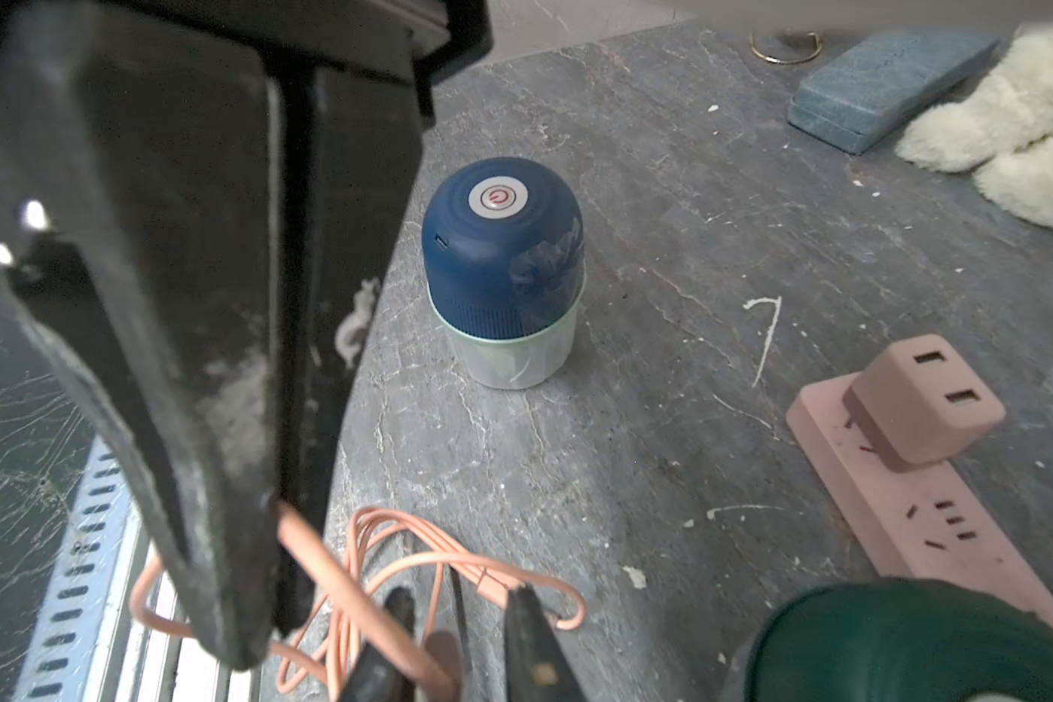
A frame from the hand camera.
If the pink plug cube at pixel [921, 407] were shoved sideways into the navy grinder at pixel [502, 242], which side of the pink plug cube at pixel [921, 407] would take the hit, right or left, as the camera sees it? left
To slide the navy grinder at pixel [502, 242] away from the pink plug cube at pixel [921, 407], which way should I push it, left or right, from the camera's view? left
Does the pink power strip lie within pixel columns 0 to width / 2? no
If you scatter-plot the objects' pixel coordinates on matplotlib's default y-up axes without inverting them, which of the pink plug cube at pixel [921, 407] or the dark green grinder at pixel [904, 689] is plotted higher? the dark green grinder
With 12 o'clock as straight ahead, which is closer to the direction of the pink power strip for a viewer at the camera looking where it looks: 3 o'clock or 9 o'clock? 3 o'clock
